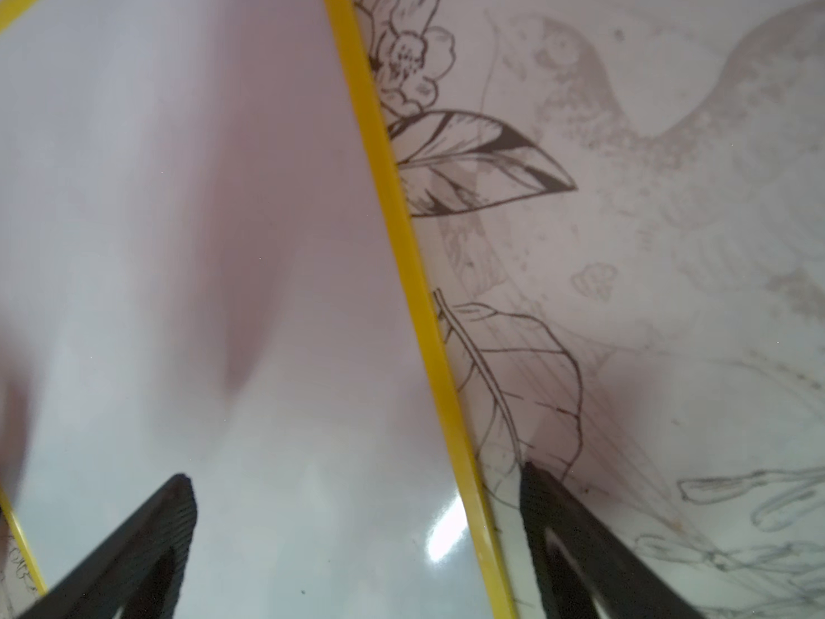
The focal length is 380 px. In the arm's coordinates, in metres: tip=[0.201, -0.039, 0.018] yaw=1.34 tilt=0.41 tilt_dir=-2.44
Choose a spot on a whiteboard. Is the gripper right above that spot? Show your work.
Whiteboard: at (126, 189)
Where the gripper would land: (376, 458)
Error right in the image ≈ -0.081 m
Error up in the image ≈ 0.070 m
Image right, in the arm's axes = (cos(yaw), sin(yaw)) = (cos(1.34), sin(1.34)) = (0.229, 0.973)
Image up, in the arm's axes = (-sin(yaw), cos(yaw)) = (-0.973, 0.229)
Move = error right * image right + error up * image up = -0.081 * (0.229, 0.973) + 0.070 * (-0.973, 0.229) = (-0.087, -0.063) m
Goal = tip + move = (0.201, -0.039) + (-0.087, -0.063) = (0.114, -0.102) m
Length of the move = sqrt((-0.087)^2 + (-0.063)^2) = 0.107 m
Lined up (within 0.02 m)? 0.107 >= 0.02, so no
